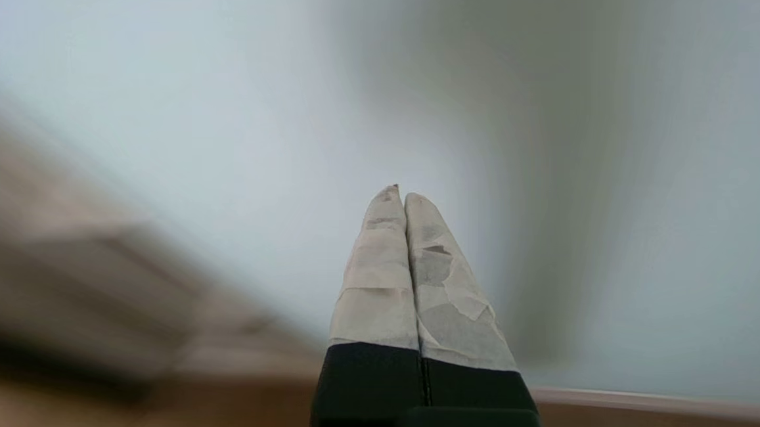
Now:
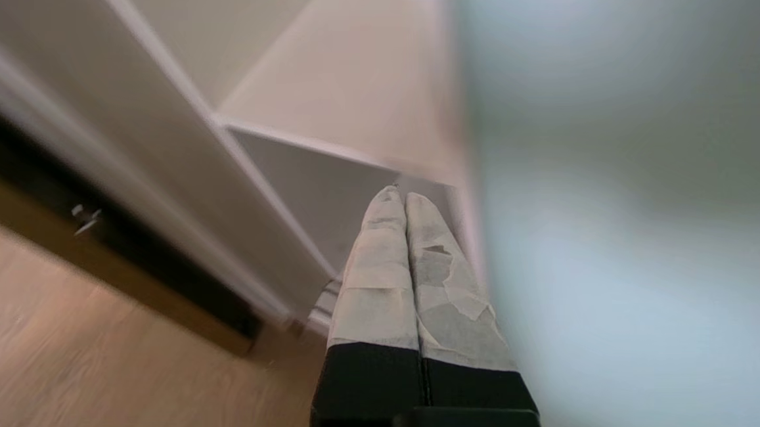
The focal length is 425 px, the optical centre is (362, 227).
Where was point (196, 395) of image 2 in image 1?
out of view
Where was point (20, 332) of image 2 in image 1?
out of view
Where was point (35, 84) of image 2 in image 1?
out of view
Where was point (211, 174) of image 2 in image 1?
[41, 279]
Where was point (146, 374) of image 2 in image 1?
out of view
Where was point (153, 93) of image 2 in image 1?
out of view
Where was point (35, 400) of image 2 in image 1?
out of view
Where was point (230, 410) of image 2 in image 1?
out of view
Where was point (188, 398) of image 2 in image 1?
out of view
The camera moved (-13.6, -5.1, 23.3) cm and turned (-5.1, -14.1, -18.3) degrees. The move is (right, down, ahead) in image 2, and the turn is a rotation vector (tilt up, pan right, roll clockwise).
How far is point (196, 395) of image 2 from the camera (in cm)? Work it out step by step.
Match in image 1: out of view, so can't triangulate
Depth by eye ≈ 91.5 cm
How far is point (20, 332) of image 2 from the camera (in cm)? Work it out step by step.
Match in image 1: out of view, so can't triangulate
Depth by eye ≈ 117.3 cm
